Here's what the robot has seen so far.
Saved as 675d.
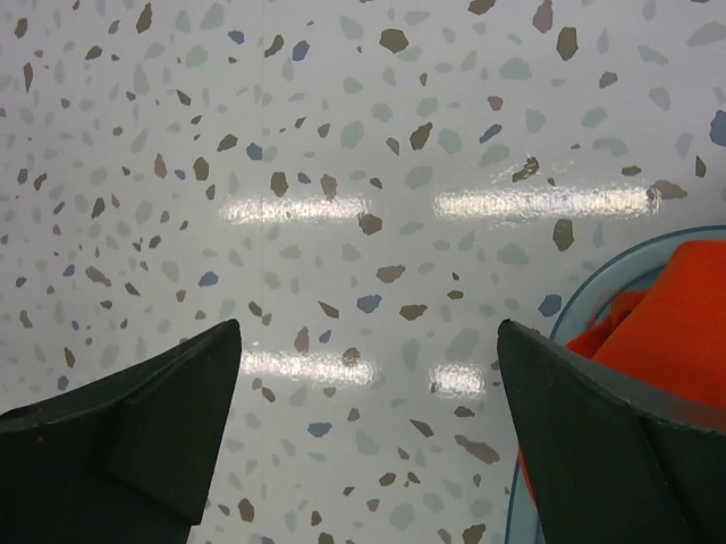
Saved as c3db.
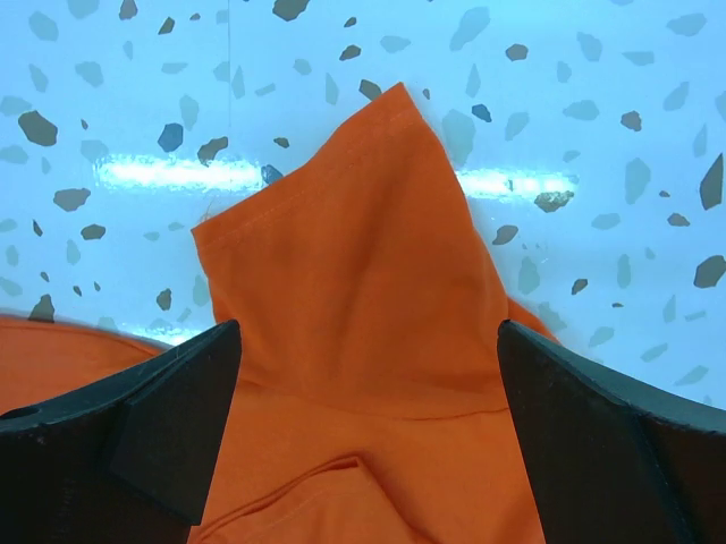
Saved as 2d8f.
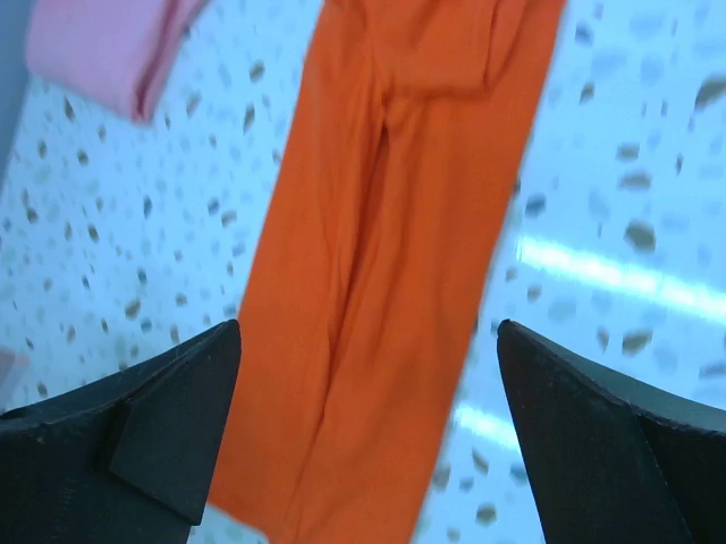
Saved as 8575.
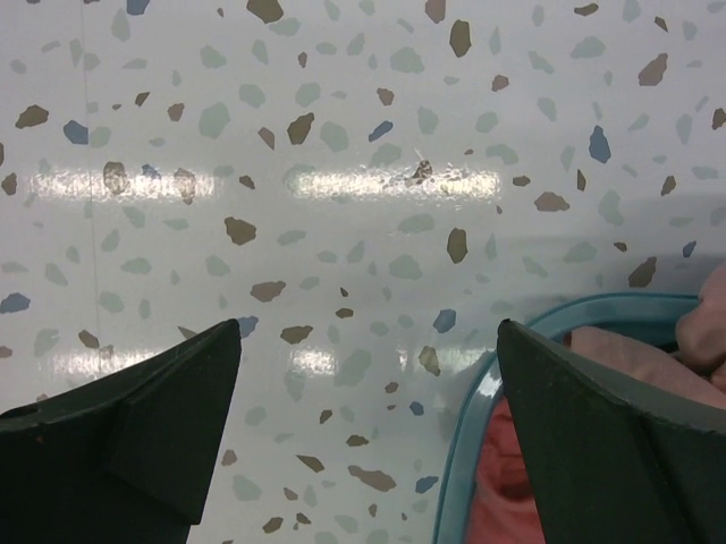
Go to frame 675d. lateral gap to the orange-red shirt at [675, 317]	0.120m right.
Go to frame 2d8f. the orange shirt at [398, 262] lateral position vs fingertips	0.022m right.
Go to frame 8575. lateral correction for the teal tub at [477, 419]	0.047m right.
